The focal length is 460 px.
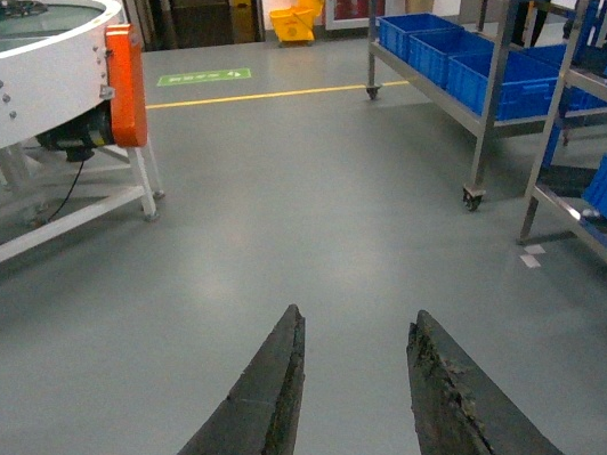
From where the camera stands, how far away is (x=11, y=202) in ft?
6.277

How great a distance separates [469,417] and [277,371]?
0.101 ft

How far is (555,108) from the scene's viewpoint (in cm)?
148.2

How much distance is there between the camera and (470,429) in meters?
0.068

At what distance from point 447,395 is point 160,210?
85.05 inches

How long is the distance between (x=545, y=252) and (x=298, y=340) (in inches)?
74.55

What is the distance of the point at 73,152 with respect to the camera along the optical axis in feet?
5.654

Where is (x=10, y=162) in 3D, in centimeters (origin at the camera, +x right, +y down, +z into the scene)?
(-122.4, -27.2, 189.8)

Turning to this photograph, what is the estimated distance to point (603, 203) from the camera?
4.846ft

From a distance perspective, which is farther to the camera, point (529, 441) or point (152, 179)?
point (152, 179)

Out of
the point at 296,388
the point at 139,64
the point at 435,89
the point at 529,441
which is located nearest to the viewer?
the point at 529,441

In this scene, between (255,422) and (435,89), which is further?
(435,89)

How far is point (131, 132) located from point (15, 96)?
403 millimetres

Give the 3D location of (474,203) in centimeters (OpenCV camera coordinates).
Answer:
(73.1, -10.2, 196.7)

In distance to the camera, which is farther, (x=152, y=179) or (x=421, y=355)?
(x=152, y=179)

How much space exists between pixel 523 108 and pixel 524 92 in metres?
0.067

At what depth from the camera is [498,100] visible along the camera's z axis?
172.1 centimetres

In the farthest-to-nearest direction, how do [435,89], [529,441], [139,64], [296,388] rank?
[435,89] → [139,64] → [296,388] → [529,441]

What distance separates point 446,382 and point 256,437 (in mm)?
33

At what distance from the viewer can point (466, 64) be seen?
2.133 m

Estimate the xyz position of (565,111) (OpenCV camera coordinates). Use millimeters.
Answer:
(847, -377, 1479)

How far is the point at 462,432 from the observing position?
7.0 cm

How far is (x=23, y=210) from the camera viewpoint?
200.6cm
